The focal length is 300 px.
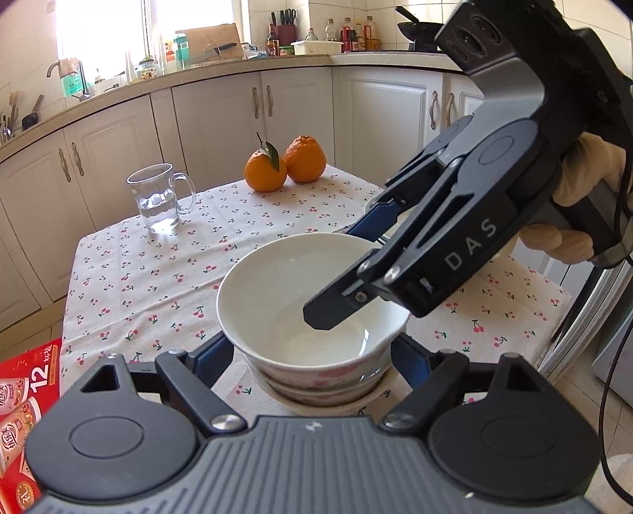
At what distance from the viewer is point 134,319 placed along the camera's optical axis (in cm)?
28.5

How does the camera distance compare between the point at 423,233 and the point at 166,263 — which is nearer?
the point at 423,233

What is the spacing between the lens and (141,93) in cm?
80.2

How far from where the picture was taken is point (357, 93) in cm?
115.1

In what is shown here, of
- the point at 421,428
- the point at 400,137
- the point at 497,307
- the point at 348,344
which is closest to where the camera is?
the point at 421,428

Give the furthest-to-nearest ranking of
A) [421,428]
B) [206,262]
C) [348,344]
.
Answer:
[206,262] > [348,344] > [421,428]

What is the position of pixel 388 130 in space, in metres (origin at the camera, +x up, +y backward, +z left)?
(0.562, -1.104, -0.311)

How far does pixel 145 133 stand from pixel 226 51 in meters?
0.73

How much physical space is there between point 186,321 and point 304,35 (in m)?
1.67

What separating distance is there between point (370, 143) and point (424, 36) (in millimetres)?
569

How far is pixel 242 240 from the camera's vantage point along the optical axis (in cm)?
40.1

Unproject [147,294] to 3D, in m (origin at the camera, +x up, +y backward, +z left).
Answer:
(-0.035, -0.319, 0.203)

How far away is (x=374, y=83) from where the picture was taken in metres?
1.04

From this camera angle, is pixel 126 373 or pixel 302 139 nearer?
pixel 126 373

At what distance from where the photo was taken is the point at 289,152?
528 mm

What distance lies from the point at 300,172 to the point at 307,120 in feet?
3.00

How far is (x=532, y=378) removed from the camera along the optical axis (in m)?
0.07

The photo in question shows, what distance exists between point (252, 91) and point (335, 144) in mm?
540

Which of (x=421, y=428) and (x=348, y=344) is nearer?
(x=421, y=428)

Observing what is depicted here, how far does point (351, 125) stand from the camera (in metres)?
1.28

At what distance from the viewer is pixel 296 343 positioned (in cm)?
18.7

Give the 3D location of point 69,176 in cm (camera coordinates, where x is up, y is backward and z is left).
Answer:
(34.1, -80.2, 93.2)

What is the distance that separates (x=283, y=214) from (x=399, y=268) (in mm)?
385
